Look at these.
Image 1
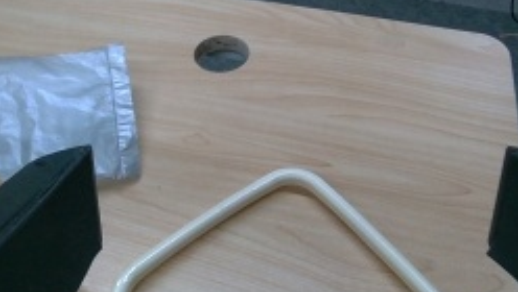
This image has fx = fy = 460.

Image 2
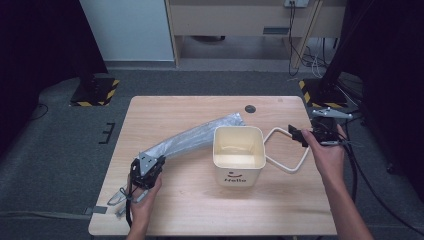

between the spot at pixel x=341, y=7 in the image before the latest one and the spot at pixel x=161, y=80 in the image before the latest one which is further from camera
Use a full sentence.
Between the spot at pixel x=341, y=7 in the image before the latest one and the spot at pixel x=161, y=80 in the image before the latest one, the one lying at greater depth is the spot at pixel x=341, y=7 in the image before the latest one.

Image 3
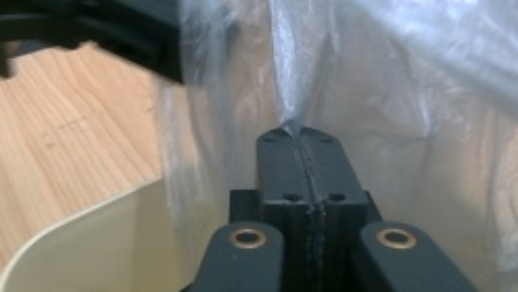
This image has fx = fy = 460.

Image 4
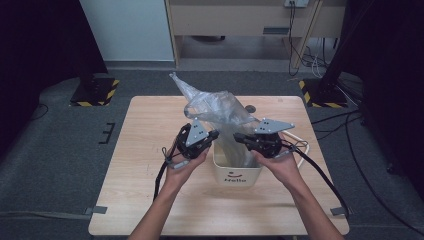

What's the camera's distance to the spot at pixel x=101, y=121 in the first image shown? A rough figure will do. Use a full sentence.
Judging by eye, the spot at pixel x=101, y=121 in the first image shown is 34 cm from the camera.

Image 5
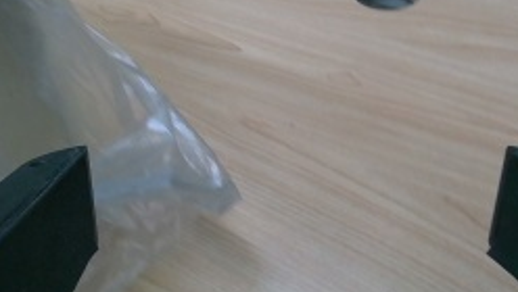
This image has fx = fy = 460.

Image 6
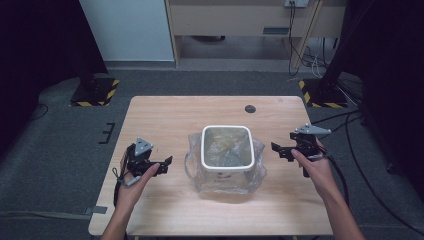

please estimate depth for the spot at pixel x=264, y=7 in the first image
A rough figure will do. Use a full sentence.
Along the camera's viewing axis, the spot at pixel x=264, y=7 in the first image is 44 cm out.

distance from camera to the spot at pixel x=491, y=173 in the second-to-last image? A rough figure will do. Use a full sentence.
The distance between the lens and the spot at pixel x=491, y=173 in the second-to-last image is 23 cm.

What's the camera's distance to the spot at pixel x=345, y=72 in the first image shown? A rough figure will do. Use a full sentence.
The spot at pixel x=345, y=72 in the first image shown sits 39 cm from the camera.

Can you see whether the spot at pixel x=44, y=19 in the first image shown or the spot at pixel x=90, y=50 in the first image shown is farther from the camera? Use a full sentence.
As for the spot at pixel x=44, y=19 in the first image shown and the spot at pixel x=90, y=50 in the first image shown, the farther away is the spot at pixel x=44, y=19 in the first image shown.

